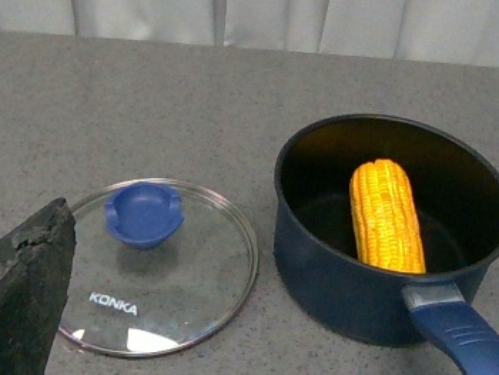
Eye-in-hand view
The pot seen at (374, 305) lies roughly 28.3 centimetres from the fingertips.
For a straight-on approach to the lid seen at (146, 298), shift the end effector 8.8 centimetres to the left and 25.1 centimetres down.
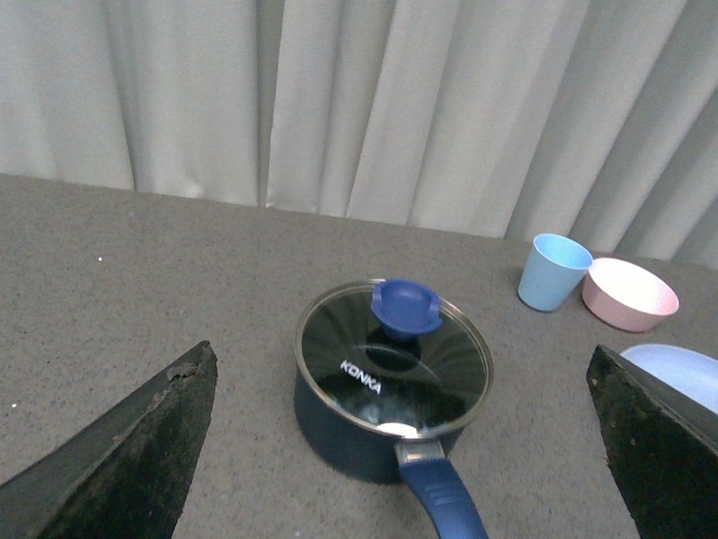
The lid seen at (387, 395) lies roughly 23.3 centimetres from the fingertips.
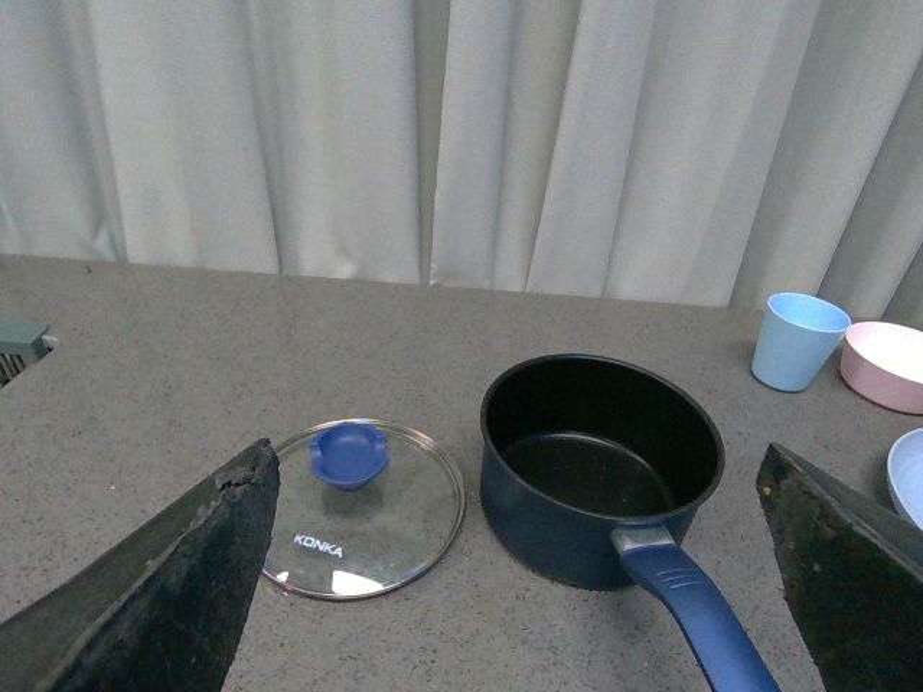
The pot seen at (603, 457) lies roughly 40.7 centimetres from the fingertips.
